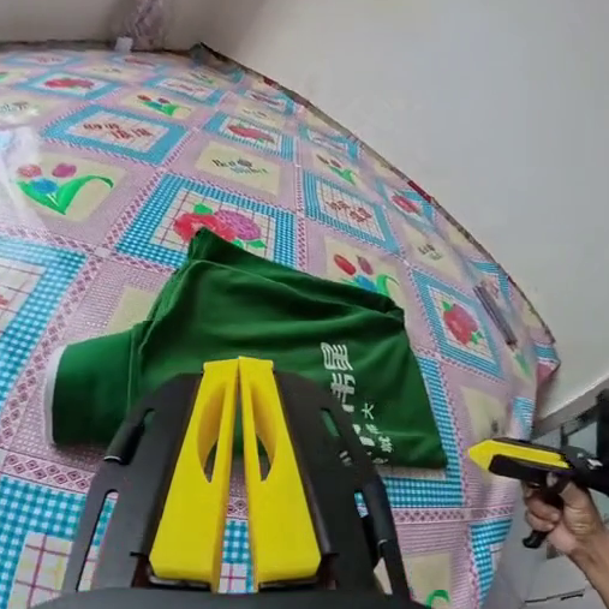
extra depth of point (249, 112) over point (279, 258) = 0.61 m
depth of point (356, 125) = 1.54 m
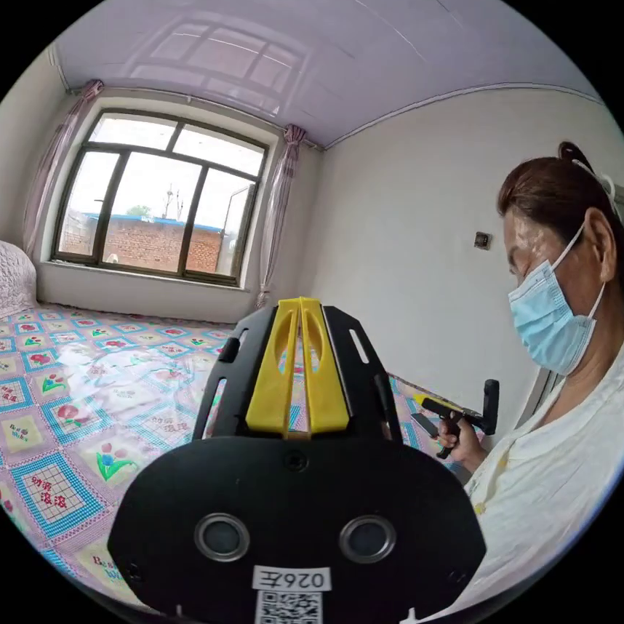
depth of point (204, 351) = 1.49 m
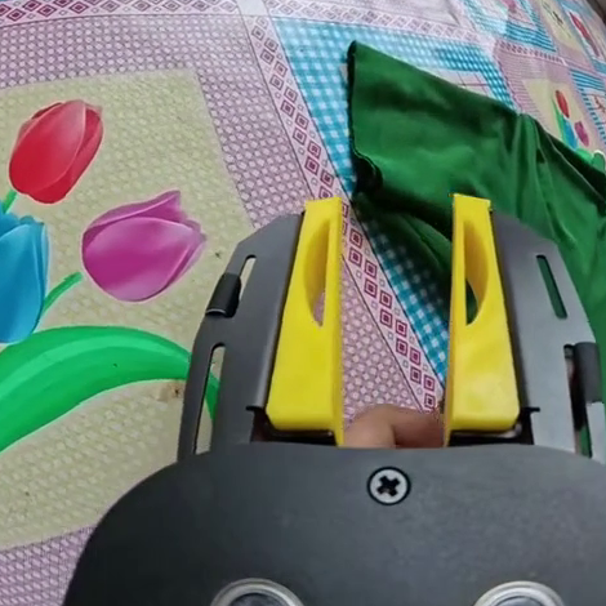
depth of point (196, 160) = 0.18 m
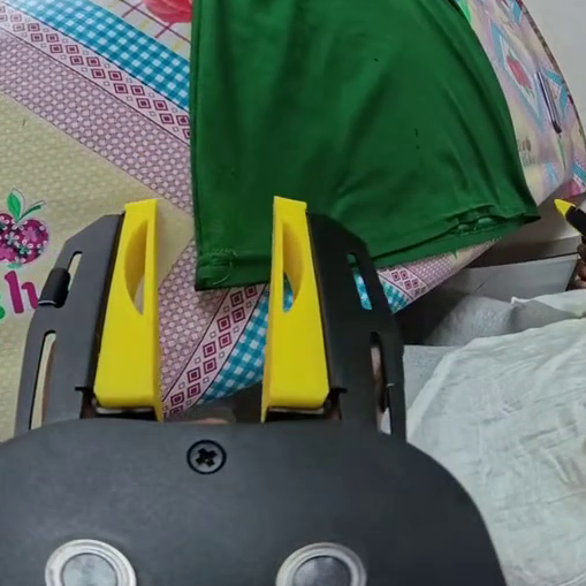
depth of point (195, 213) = 0.21 m
